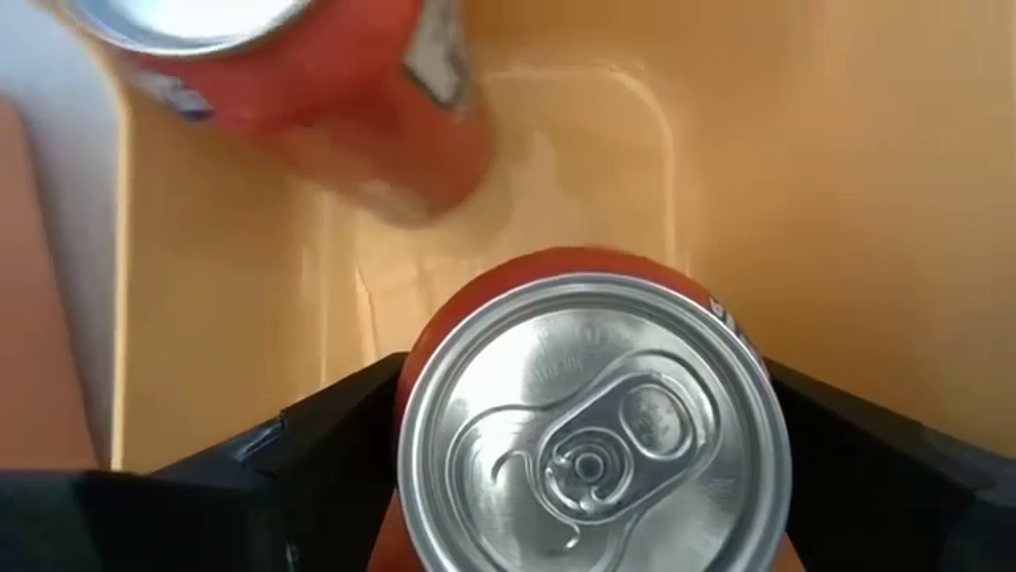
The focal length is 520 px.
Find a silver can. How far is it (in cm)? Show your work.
Position in the image: (594, 447)
Edges: (404, 422), (783, 422)
Apparent size = 783 - 404 = 379 px
True size ≈ 5.4 cm
Distance from the camera = focal length · true size / apparent size = 520 · 5.4 / 379 = 7.4 cm
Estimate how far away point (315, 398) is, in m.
0.08
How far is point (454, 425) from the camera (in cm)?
7.5
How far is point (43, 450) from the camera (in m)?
0.18
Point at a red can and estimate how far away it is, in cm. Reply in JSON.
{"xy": [329, 78], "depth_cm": 8.9}
